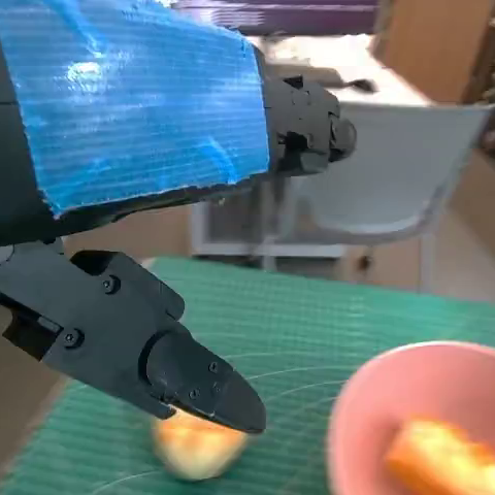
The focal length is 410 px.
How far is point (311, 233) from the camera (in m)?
1.213
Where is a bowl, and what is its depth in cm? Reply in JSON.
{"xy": [408, 397], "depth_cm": 30.2}
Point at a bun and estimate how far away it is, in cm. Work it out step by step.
Pixel: (197, 449)
Edges: (154, 434), (231, 462)
Apparent span = √((231 − 154)² + (462 − 434)²) = 82 px
Physical span ≈ 6.0 cm
Distance = focal length × physical span ÷ apparent span = 410 × 6.0 ÷ 82 = 30.0 cm
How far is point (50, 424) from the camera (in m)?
0.323
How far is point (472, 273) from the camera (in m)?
1.575
